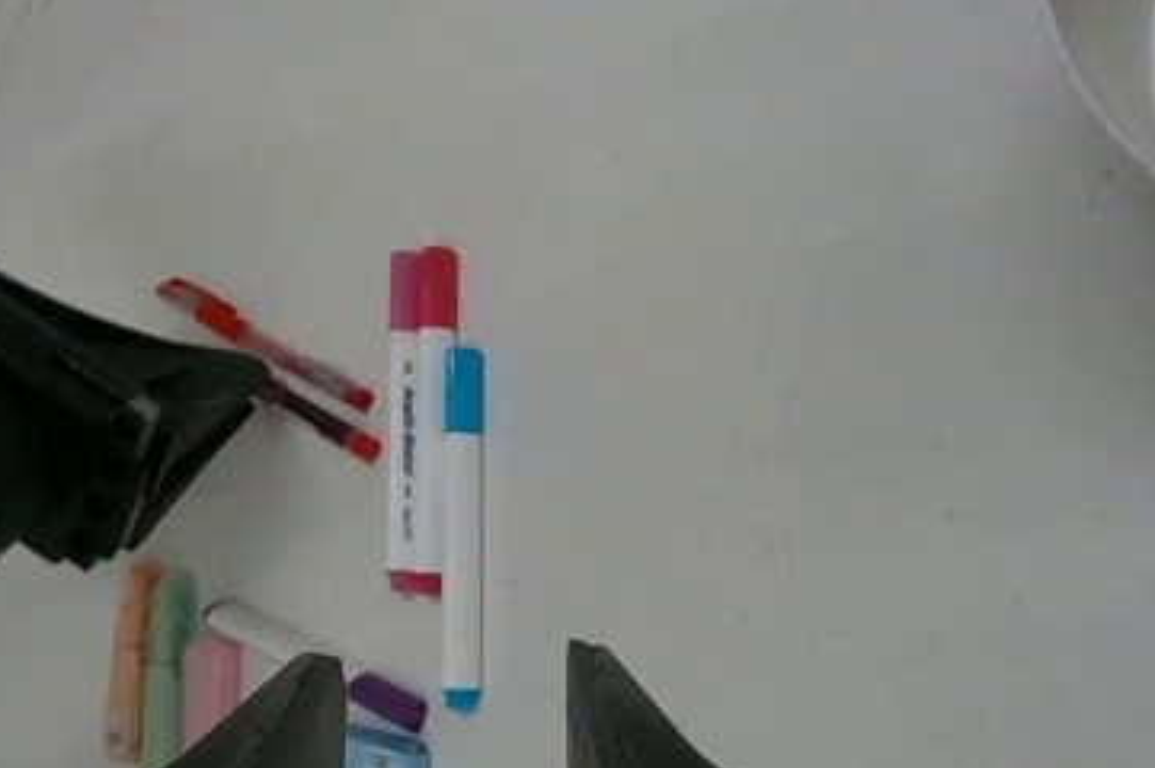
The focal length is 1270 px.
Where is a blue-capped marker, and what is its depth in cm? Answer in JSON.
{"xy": [468, 366], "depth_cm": 43.3}
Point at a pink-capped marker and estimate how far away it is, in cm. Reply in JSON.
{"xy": [404, 286], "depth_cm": 45.3}
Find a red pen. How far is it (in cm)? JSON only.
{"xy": [212, 312], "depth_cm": 53.0}
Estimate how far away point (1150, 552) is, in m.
0.29
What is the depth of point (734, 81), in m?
0.38
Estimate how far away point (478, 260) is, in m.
0.44
